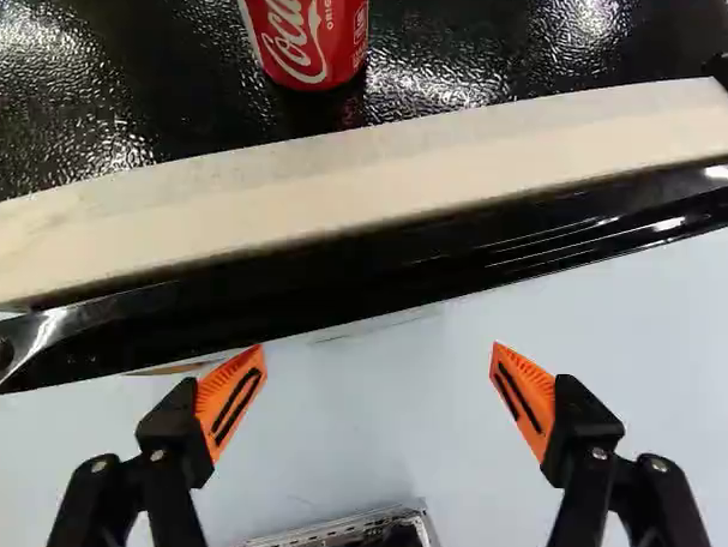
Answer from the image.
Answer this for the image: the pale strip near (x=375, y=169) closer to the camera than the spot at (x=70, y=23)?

yes

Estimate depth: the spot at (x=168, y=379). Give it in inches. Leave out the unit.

34.0

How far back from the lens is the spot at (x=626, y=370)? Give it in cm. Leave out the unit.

89.9

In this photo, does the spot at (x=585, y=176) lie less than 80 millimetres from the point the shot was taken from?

no

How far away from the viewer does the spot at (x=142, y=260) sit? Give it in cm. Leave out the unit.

13.3

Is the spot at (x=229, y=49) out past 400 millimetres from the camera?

no

